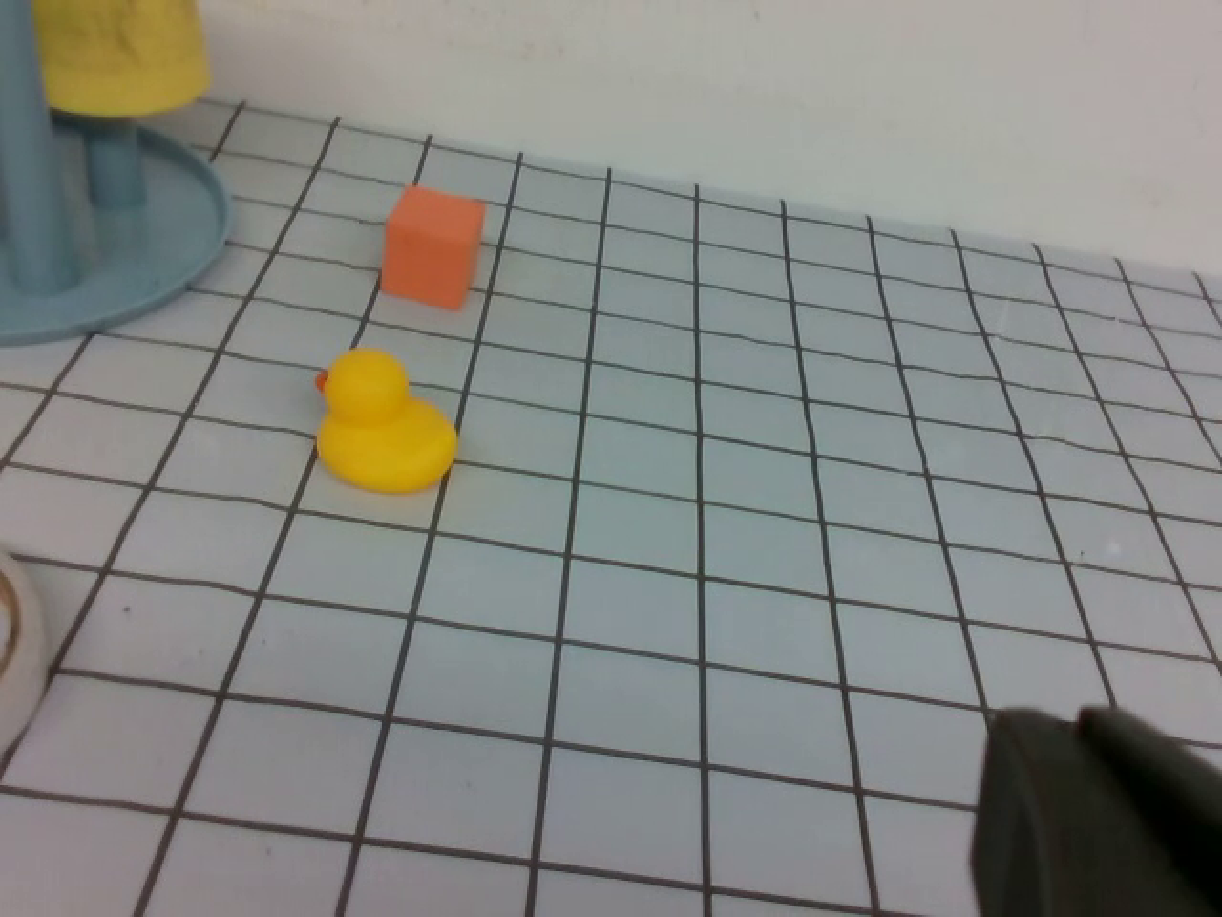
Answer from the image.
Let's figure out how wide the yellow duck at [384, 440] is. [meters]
Just about 0.051 meters.
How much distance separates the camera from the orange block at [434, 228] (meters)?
0.467 meters, roughly.
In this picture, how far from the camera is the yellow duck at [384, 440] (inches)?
Maybe 15.4 inches.
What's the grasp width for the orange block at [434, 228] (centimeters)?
Around 3.7 centimeters, I'd say.
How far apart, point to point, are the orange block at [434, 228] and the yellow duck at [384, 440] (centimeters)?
The distance is about 11.7 centimeters.
